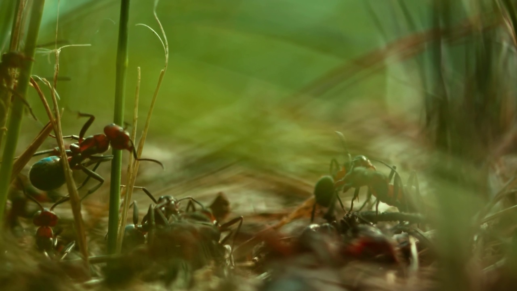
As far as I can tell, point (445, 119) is 42 mm from the camera.
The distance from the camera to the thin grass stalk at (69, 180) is 47 mm.
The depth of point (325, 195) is 58 mm.
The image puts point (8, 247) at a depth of 40 mm.
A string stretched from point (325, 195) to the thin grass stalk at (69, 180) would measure 21 mm.
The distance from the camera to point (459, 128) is 41 mm.
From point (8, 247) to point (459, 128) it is 26 mm.
